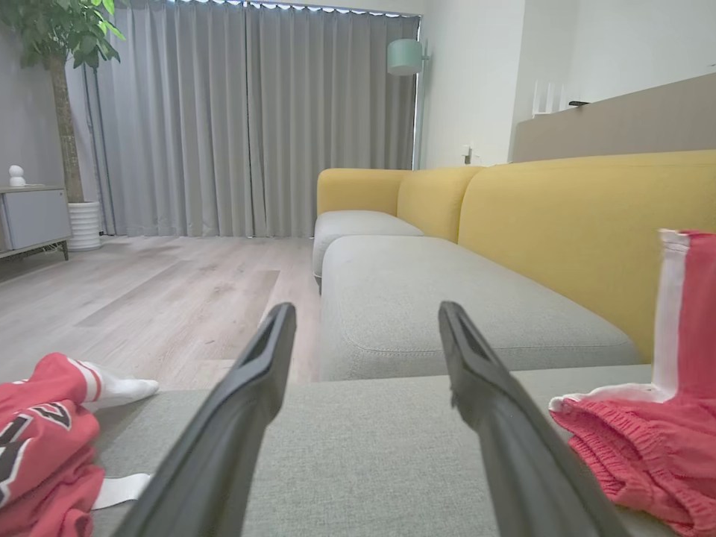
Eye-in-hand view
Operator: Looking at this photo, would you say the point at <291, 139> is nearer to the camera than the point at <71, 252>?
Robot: No.
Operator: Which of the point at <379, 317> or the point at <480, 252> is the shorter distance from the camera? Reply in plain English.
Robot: It's the point at <379, 317>.
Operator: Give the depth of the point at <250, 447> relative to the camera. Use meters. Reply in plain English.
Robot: 0.07m from the camera.
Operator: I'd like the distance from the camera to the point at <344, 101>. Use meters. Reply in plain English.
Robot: About 3.53m from the camera.
